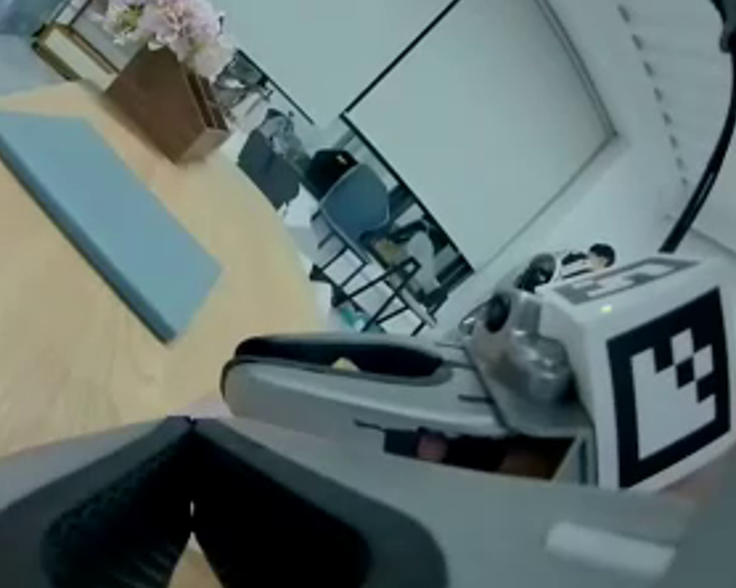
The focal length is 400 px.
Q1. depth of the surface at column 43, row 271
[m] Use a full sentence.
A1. From the lens, the surface at column 43, row 271 is about 0.168 m away.

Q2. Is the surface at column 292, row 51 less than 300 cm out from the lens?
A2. Yes.

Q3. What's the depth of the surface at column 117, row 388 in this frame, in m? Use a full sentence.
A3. Measured from the camera, the surface at column 117, row 388 is 0.179 m away.

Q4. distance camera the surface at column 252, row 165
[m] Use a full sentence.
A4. The surface at column 252, row 165 has a depth from the camera of 2.075 m.

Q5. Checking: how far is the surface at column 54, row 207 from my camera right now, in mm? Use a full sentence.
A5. The distance from the camera to the surface at column 54, row 207 is 197 mm.

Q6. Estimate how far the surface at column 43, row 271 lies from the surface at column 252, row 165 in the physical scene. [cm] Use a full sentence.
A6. The distance separating the surface at column 252, row 165 and the surface at column 43, row 271 is roughly 207.7 cm.

